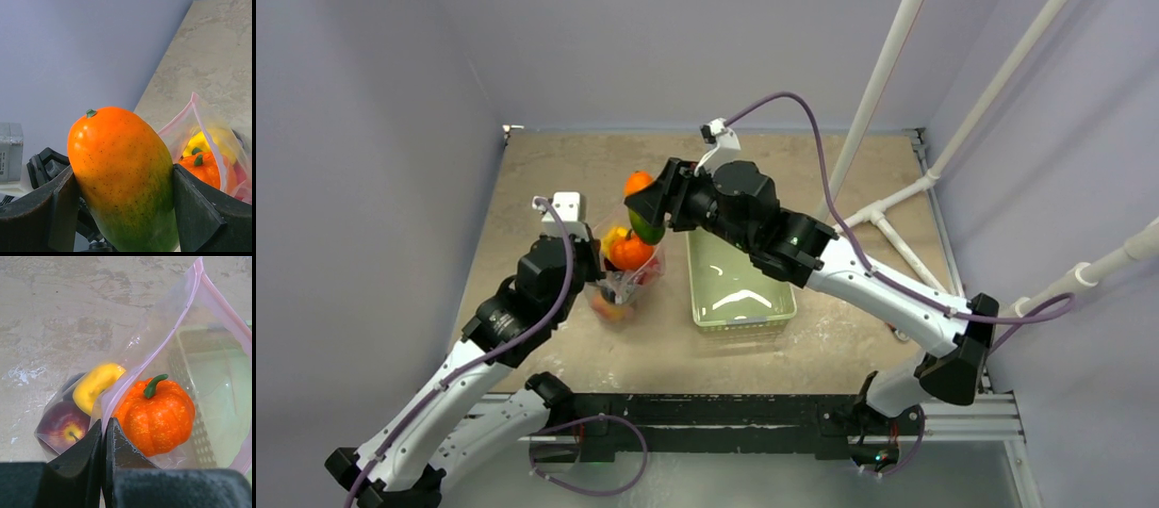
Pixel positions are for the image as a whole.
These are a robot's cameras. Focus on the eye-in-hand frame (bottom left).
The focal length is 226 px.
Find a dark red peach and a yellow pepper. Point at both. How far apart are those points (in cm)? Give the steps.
Dark red peach: at (62, 424), depth ≈ 26.7 cm
Yellow pepper: at (95, 385), depth ≈ 25.1 cm
Offset in the image plane ≈ 6.3 cm
Depth offset = 26.7 − 25.1 = 1.6 cm
Distance = √(offset in the image plane² + depth offset²) = √(6.3² + 1.6²) = 6.5 cm
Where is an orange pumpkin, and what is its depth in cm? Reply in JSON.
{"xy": [156, 416], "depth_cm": 18.5}
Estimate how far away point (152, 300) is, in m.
0.52
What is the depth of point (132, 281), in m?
0.53
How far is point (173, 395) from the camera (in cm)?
19.8
